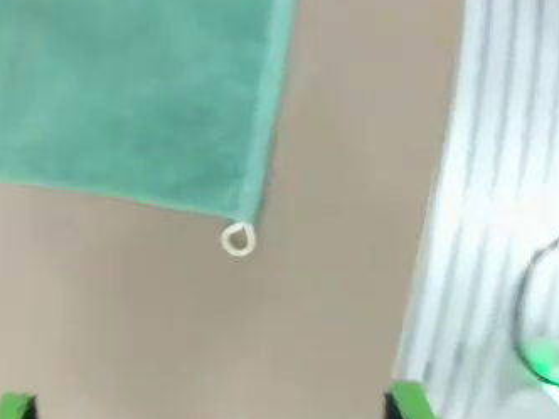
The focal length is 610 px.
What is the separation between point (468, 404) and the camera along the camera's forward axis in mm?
666

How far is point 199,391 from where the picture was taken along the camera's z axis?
1.843 ft

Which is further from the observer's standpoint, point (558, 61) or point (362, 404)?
point (558, 61)

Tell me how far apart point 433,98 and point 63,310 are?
402 mm

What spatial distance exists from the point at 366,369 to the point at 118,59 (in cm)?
36.3

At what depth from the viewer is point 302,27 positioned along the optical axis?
1.701ft

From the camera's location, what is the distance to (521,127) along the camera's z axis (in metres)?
0.631

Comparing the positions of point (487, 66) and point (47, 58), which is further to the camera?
point (487, 66)

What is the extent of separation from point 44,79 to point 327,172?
285mm

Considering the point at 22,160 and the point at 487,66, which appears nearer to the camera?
the point at 22,160

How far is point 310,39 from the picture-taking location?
0.519 m

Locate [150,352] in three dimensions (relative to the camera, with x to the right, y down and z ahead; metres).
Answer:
(-0.122, 0.137, 0.564)

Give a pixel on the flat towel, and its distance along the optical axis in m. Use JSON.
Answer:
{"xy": [122, 22], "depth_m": 0.538}

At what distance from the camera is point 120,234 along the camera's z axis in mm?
557

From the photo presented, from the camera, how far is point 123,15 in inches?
21.14

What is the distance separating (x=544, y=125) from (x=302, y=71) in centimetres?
29.3

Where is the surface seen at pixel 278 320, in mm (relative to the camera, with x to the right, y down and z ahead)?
(0, 100, 545)

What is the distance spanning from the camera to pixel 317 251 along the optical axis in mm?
534
